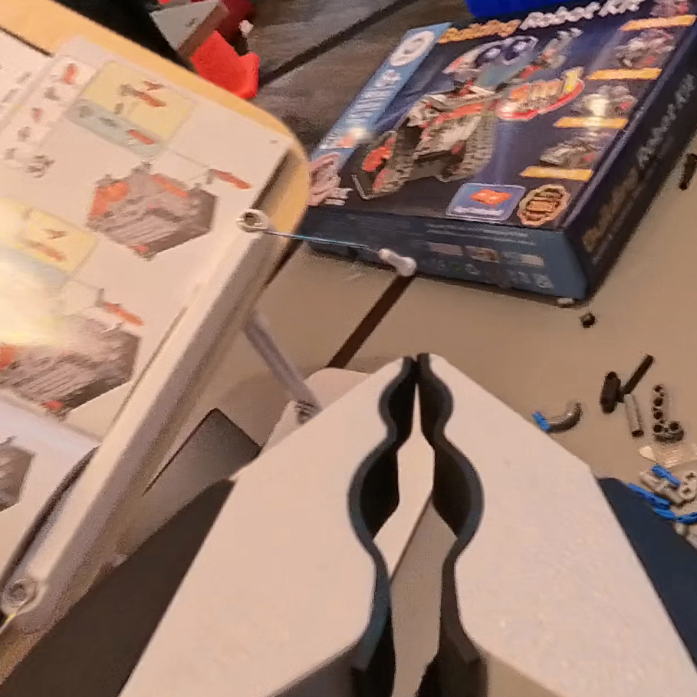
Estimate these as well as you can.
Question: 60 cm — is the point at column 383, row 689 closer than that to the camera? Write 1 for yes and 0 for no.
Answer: 1

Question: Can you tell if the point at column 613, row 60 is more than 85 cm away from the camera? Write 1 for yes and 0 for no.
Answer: 0

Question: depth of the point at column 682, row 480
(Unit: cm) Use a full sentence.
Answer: The distance from the camera to the point at column 682, row 480 comes out to 28.9 cm.

